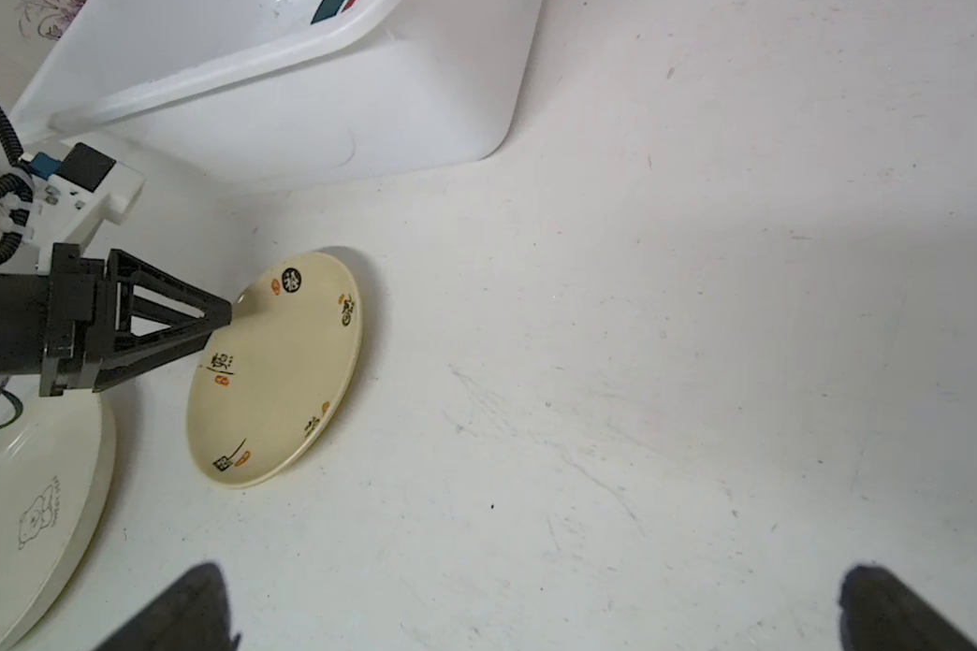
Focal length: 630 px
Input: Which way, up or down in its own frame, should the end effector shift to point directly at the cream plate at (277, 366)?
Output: down
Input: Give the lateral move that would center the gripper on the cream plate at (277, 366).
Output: left: 17 cm
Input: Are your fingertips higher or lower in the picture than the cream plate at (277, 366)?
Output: lower
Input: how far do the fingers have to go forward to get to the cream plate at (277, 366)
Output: approx. 29 cm
